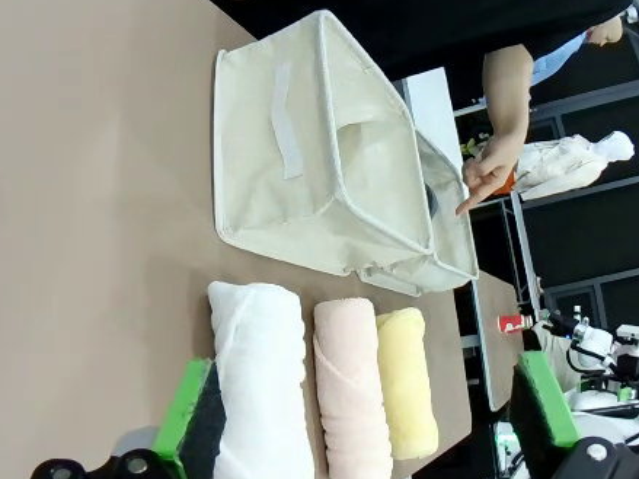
**Question:** What is the distance between the spot at pixel [70, 83] and the white towel @ [259, 405], measured point to point (cm)? Answer in JSON.
**Answer:** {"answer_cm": 29}

**Question:** How far does the camera sit from the white towel @ [259, 405] (cm)? Answer in JSON.
**Answer:** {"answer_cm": 40}

**Question:** how much behind the spot at pixel [26, 309] is the spot at pixel [550, 173]
Answer in cm. Answer in JSON.
**Answer:** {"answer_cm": 287}

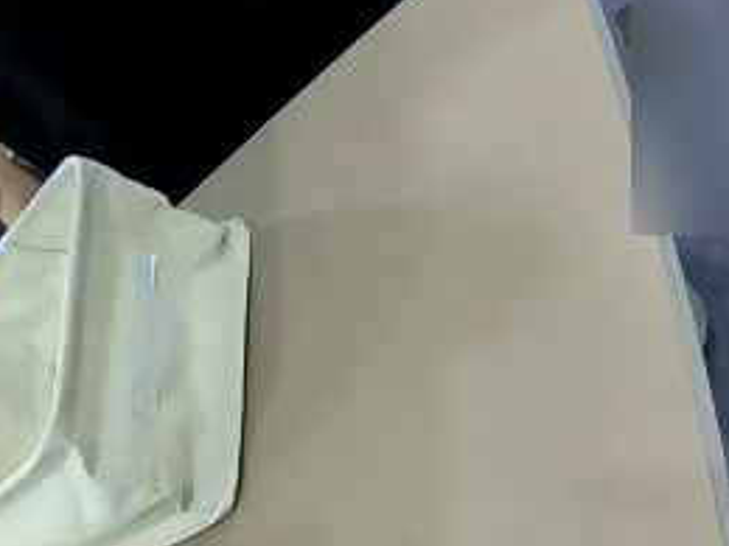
**Question:** What is the distance between the spot at pixel [388, 334] and the spot at pixel [525, 527], measured point to point (cm)? Answer in JSON.
**Answer:** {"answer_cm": 15}

**Question:** How far does the camera sit from the spot at pixel [699, 513] (cm)? Answer in JSON.
**Answer:** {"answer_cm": 36}

